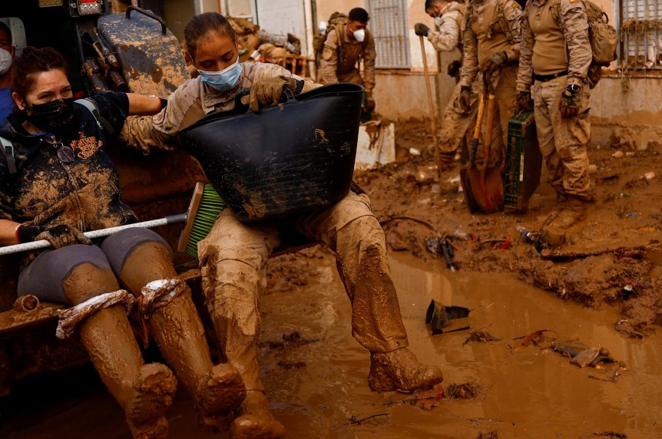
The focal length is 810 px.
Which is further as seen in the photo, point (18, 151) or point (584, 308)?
point (584, 308)

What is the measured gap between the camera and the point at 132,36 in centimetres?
477

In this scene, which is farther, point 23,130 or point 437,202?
point 437,202

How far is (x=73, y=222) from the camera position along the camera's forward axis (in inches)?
131

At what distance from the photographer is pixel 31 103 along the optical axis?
3.30 m

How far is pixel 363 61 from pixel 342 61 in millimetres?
259

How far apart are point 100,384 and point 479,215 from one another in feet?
11.8

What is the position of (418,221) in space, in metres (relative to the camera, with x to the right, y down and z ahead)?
(0.71, 0.01, 6.66)

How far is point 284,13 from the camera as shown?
48.4ft

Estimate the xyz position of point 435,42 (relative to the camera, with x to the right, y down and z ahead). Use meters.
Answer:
(0.96, -1.64, 7.42)

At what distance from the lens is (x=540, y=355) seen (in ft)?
13.7

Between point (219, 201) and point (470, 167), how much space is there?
3585mm

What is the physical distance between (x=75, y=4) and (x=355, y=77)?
5.16 m

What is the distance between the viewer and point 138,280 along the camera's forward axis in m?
3.01

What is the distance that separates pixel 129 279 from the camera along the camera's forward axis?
9.95 feet

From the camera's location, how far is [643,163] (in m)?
7.33

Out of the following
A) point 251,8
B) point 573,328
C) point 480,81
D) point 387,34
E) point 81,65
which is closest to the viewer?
point 573,328

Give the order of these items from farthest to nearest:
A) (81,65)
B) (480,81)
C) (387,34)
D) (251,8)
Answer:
(251,8)
(387,34)
(480,81)
(81,65)

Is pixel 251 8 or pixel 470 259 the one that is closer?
pixel 470 259

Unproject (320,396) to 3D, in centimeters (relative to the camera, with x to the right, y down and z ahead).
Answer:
(-5, 83, 389)

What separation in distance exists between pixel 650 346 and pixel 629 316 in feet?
1.18

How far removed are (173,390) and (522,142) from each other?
427 cm

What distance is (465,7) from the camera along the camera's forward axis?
7215mm
